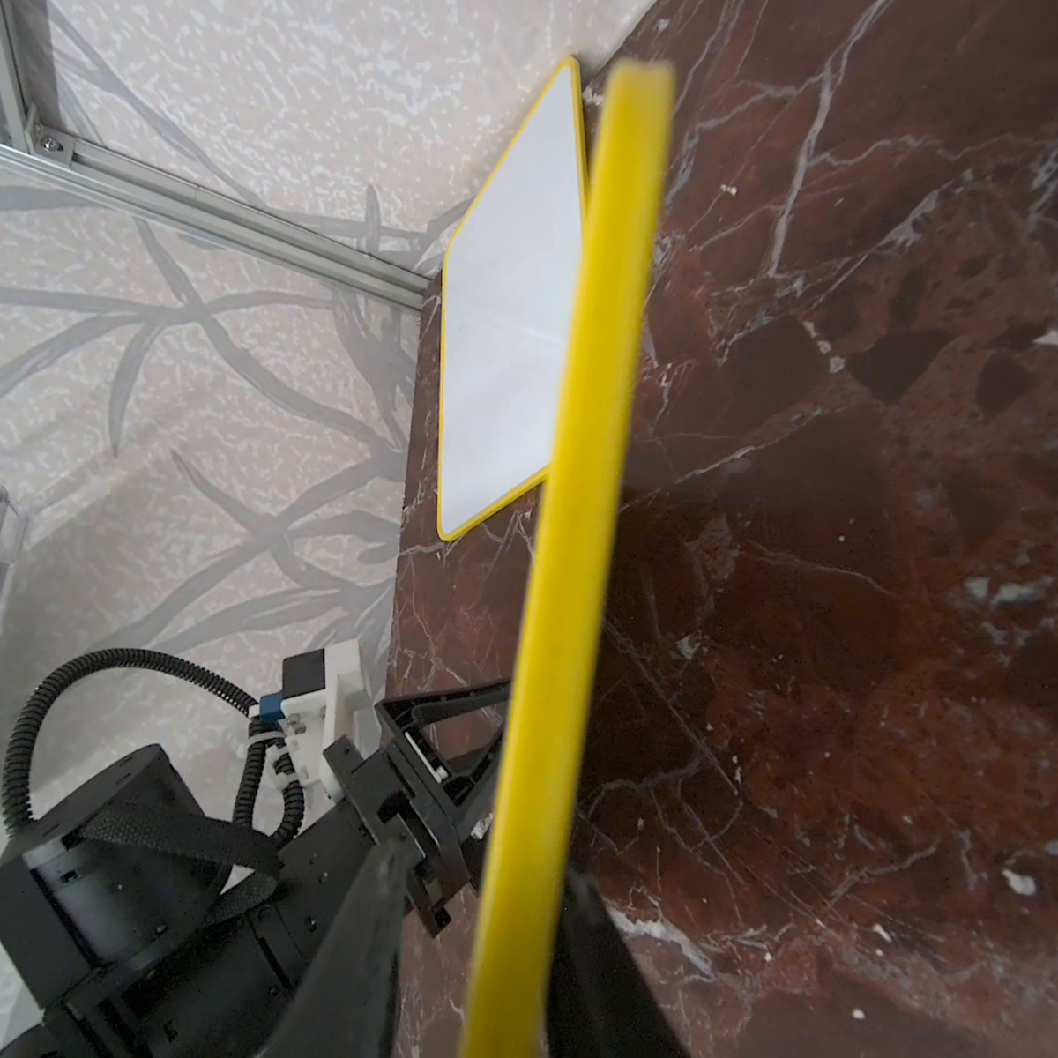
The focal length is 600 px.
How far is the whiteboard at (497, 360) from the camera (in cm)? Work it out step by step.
Physical size ≈ 31.2 cm
Edge pixels: (475, 524), (532, 107)
Size in the image = √((532 - 475)² + (524 - 107)²) = 421 px
Depth = focal length · physical size / size in the image = 600 · 31.2 / 421 = 44.5 cm
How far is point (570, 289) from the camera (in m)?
0.384
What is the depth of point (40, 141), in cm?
52.6
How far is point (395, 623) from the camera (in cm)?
57.6
